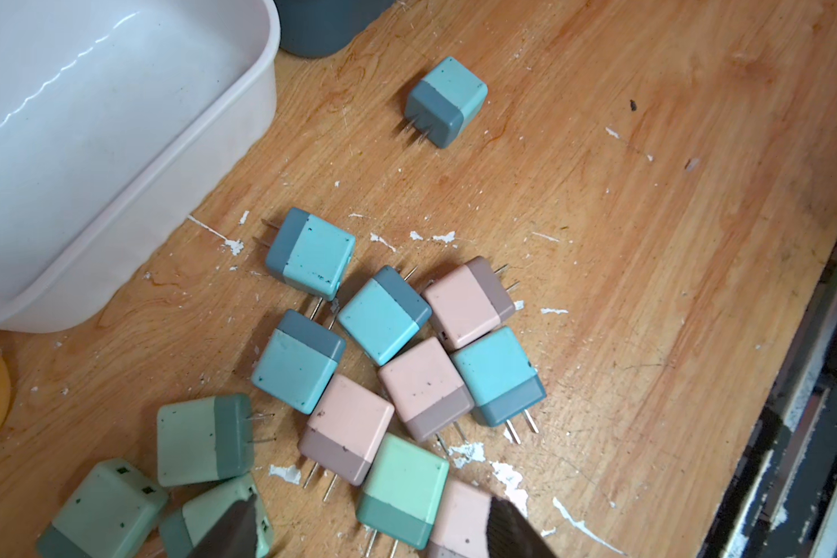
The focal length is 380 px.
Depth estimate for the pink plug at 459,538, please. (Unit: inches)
7.9 inches
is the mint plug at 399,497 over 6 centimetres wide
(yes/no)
no
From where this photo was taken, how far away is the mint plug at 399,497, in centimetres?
20.4 centimetres
